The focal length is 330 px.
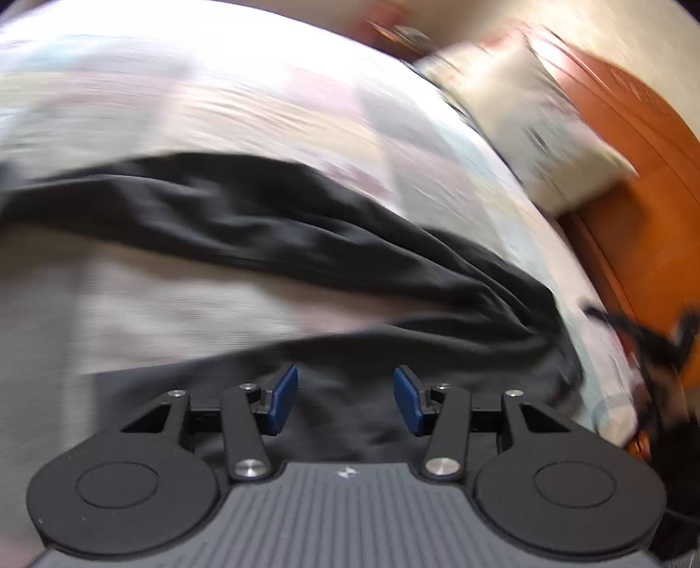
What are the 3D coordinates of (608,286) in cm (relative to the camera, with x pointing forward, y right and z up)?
(73.2, 75.5, 0.0)

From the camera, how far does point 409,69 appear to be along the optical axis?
1252 mm

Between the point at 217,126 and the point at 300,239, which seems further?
the point at 217,126

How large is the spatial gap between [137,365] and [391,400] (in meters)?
0.201

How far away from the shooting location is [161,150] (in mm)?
292

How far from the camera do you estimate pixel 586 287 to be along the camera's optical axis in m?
0.713

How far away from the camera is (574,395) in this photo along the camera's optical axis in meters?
0.400

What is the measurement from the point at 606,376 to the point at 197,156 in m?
0.799

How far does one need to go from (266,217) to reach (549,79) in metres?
1.100

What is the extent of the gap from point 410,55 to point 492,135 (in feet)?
3.262

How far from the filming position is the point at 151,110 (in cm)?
32.0

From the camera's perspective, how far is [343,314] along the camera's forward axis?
29.4cm

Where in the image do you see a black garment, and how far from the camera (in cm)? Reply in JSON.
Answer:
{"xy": [305, 244], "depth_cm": 29.0}

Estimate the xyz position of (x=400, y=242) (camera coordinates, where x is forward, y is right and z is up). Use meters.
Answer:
(0.358, 0.056, 0.047)

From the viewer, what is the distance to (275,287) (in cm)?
27.4

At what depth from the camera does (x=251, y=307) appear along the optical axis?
25.2 centimetres

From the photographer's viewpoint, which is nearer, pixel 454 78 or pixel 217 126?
pixel 217 126

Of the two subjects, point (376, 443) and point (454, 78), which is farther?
point (454, 78)

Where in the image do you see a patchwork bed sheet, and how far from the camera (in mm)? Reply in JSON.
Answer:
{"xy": [218, 108], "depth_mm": 382}
